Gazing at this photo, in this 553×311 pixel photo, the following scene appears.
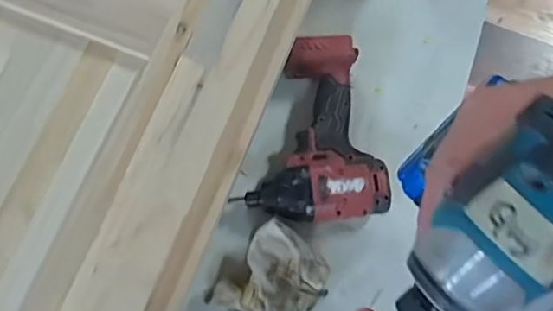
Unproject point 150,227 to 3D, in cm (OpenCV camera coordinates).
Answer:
(-11.3, 6.4, 48.1)

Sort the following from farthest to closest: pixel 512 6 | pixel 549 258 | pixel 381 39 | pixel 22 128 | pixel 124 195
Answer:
1. pixel 512 6
2. pixel 381 39
3. pixel 22 128
4. pixel 124 195
5. pixel 549 258

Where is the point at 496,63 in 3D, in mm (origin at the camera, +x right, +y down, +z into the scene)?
(587, -246, 1399)

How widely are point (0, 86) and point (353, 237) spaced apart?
40.3 centimetres

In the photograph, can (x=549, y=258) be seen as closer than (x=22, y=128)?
Yes

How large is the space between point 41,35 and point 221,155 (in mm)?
226

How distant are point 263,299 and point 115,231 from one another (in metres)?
0.153

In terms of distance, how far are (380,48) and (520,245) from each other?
457 millimetres

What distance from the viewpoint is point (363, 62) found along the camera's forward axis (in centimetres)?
62.6

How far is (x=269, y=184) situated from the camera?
55.8 centimetres

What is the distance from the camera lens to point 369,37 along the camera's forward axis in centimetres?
63.3

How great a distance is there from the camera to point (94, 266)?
469 mm

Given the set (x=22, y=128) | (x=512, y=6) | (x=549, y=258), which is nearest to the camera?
(x=549, y=258)

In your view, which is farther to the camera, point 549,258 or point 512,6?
point 512,6

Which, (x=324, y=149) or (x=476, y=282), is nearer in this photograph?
(x=476, y=282)

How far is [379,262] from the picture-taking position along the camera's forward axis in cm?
58.4

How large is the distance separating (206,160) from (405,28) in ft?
0.988

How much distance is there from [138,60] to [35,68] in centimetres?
10.7

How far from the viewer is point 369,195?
0.543m

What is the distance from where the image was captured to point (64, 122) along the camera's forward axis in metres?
0.537

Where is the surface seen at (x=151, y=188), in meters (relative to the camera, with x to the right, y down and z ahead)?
(-0.114, 0.030, 0.489)

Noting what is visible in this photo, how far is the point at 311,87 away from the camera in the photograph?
0.624 metres

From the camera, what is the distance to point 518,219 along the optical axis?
0.208m
